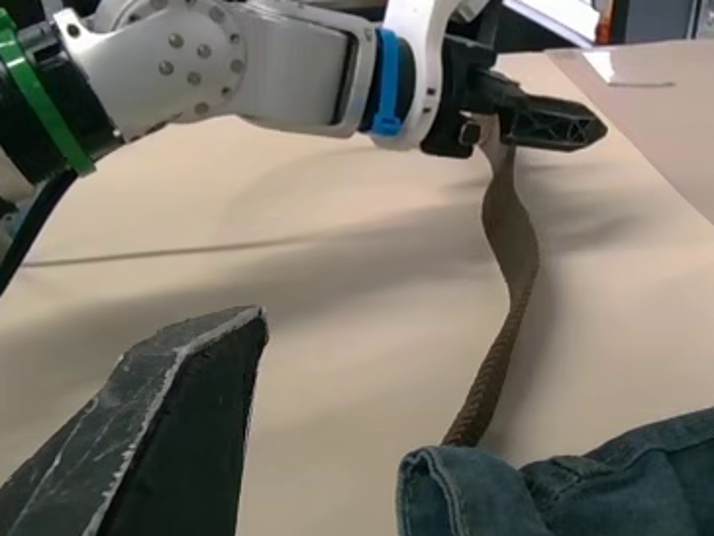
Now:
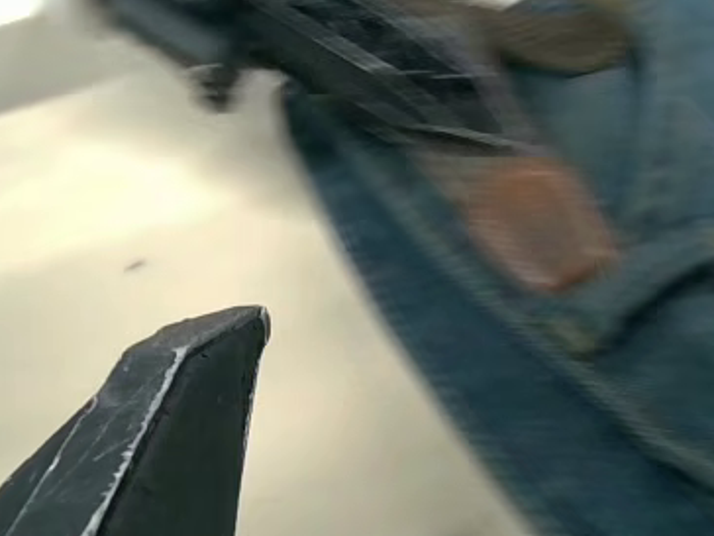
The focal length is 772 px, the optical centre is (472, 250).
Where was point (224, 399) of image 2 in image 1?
on the gripper
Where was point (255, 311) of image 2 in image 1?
on the gripper
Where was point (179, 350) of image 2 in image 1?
on the gripper
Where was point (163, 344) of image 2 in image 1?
on the gripper
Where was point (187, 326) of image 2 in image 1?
on the gripper
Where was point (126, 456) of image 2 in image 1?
on the gripper
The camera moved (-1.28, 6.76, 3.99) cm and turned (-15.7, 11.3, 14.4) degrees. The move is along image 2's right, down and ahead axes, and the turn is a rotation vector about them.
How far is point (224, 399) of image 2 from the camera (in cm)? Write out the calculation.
Same point in image 1: it moves with the camera, so can't triangulate
Estimated depth ~ 8.6 cm
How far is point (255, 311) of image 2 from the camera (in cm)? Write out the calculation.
Same point in image 1: it moves with the camera, so can't triangulate
Estimated depth ~ 10.2 cm
